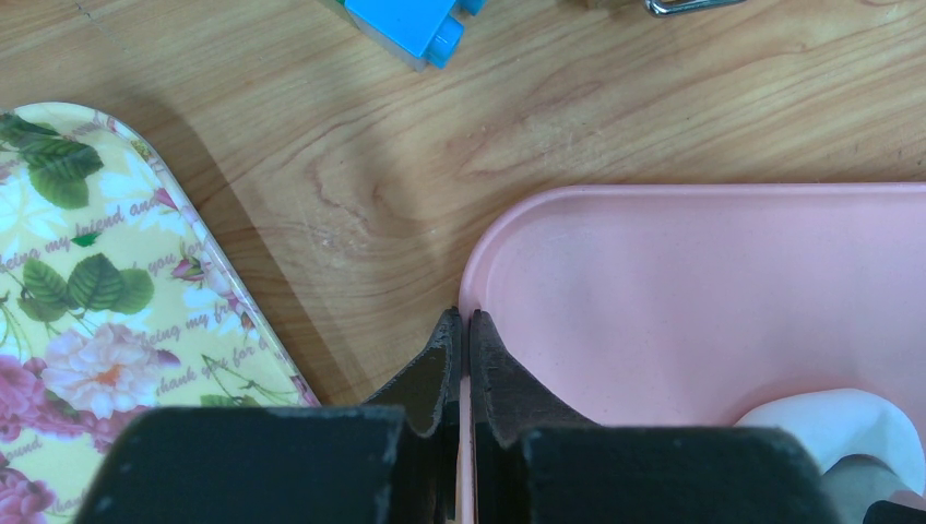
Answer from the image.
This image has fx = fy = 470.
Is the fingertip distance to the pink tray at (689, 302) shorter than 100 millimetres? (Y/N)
Y
